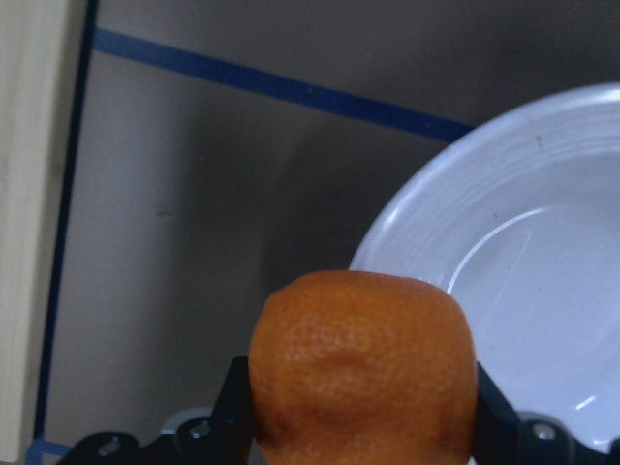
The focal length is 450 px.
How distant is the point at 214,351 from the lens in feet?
0.780

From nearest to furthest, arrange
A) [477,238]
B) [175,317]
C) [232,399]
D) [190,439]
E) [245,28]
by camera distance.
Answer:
[190,439]
[232,399]
[245,28]
[477,238]
[175,317]

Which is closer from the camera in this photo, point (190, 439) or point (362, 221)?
point (190, 439)

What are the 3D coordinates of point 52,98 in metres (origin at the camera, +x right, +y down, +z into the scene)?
(-0.112, -0.057, 0.191)

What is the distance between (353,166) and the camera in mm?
201

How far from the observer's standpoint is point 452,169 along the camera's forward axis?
17.8 cm

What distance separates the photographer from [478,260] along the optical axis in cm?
20.8

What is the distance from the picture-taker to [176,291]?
225 millimetres

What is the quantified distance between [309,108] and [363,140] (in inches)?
1.09

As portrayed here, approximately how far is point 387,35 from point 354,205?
0.241 ft

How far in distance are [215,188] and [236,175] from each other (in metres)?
0.012

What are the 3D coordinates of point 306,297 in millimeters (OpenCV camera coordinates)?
(-2, 20, 136)

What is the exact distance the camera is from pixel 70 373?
24.2cm

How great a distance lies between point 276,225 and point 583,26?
6.05 inches

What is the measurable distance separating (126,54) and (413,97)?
0.121 m

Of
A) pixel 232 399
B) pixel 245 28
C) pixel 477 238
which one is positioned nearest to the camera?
pixel 232 399

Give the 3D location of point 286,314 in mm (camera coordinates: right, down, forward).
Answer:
(-8, 25, 135)

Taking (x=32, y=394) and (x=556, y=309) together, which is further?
(x=32, y=394)

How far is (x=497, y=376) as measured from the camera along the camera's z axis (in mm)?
230

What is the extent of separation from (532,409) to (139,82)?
0.803 ft

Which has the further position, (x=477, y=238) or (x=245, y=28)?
(x=477, y=238)

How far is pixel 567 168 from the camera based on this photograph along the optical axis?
7.32 inches

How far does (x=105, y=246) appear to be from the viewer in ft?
0.707
